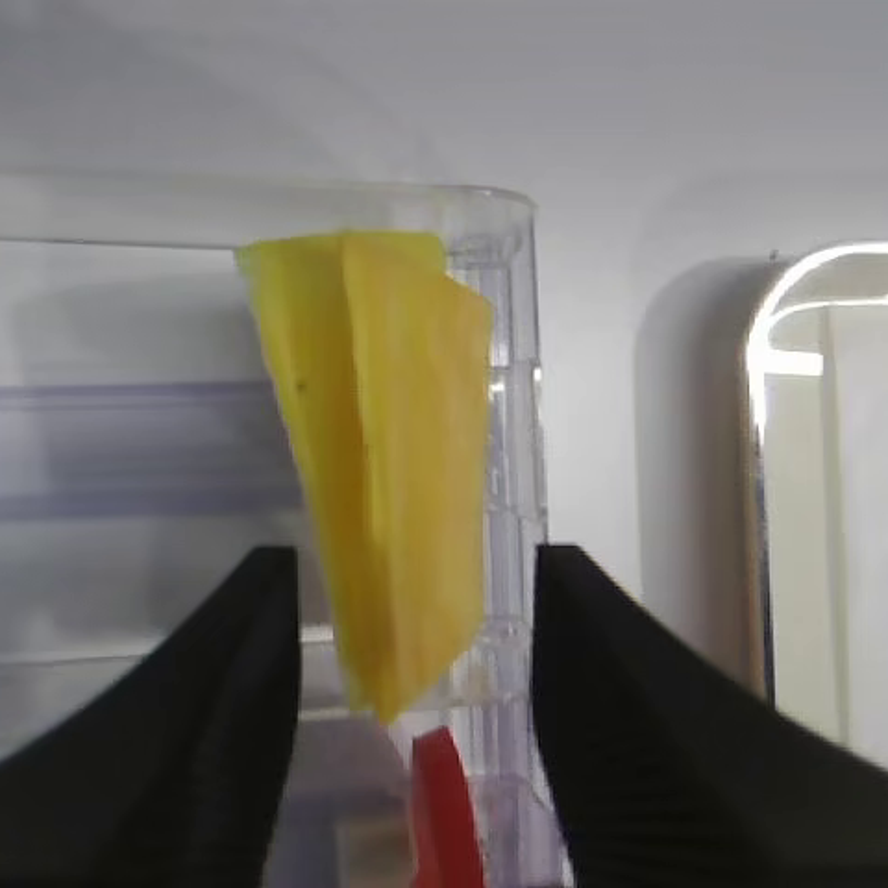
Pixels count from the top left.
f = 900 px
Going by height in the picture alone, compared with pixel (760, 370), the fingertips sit lower.
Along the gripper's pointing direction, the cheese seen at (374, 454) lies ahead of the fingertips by 4.3 centimetres.
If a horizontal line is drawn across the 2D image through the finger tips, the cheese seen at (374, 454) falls above it.
